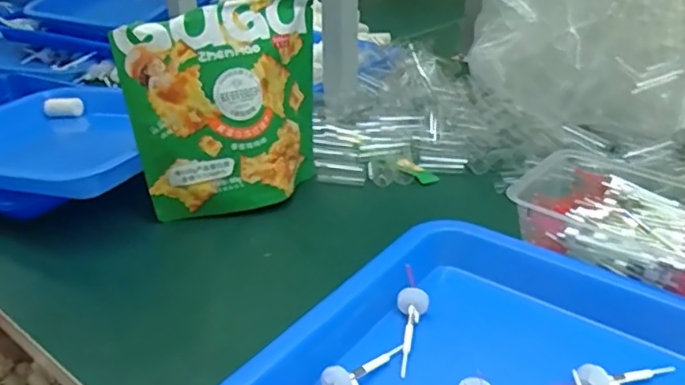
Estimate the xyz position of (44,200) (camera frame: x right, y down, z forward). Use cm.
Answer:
(-26.0, 0.7, 54.5)

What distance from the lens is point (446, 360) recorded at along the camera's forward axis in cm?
39.8

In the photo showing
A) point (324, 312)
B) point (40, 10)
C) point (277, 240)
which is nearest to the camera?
point (324, 312)

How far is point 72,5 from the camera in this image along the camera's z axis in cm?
99.9

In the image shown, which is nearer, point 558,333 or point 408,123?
point 558,333

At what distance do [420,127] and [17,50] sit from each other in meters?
0.652

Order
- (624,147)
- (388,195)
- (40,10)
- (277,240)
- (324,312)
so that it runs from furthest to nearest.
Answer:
(40,10) > (624,147) > (388,195) > (277,240) > (324,312)

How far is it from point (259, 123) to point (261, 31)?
0.257 ft

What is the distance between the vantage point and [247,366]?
341 mm

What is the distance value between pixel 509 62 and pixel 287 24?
283 mm

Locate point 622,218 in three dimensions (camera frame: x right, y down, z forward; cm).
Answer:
(21.0, 2.0, 45.2)

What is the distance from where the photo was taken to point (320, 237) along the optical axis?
1.721 feet

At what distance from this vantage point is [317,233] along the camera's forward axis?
52.9cm

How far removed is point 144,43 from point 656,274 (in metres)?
0.408

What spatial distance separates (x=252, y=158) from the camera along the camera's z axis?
1.759 feet

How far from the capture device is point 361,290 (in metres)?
0.403

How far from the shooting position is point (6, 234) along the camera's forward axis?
0.535 m

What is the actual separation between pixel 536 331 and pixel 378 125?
29.9 centimetres

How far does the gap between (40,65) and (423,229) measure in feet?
2.285

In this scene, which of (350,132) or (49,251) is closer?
(49,251)

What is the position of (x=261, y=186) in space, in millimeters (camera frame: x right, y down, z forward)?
(-71, -5, 544)

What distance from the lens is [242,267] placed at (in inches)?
18.72

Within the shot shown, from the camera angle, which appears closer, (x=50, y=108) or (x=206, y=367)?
(x=206, y=367)
